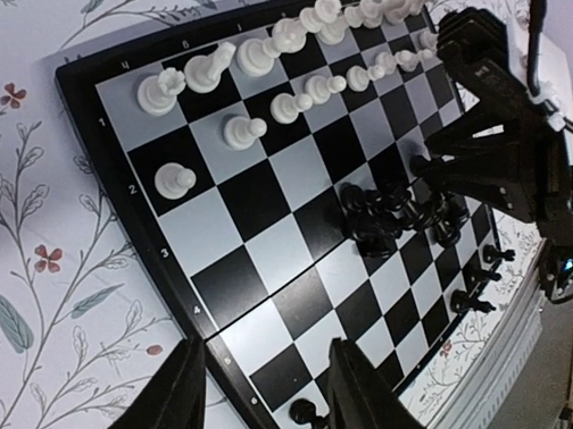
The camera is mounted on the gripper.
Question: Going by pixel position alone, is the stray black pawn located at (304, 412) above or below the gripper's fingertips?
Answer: below

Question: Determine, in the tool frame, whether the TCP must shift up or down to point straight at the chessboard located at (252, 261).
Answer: down

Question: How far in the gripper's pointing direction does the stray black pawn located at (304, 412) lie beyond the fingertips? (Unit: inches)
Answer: 1.9 inches

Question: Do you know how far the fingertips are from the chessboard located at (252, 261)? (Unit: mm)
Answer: 93 millimeters

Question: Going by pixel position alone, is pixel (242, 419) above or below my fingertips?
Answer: below

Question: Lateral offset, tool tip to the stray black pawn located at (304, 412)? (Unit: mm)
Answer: 21 millimeters to the right

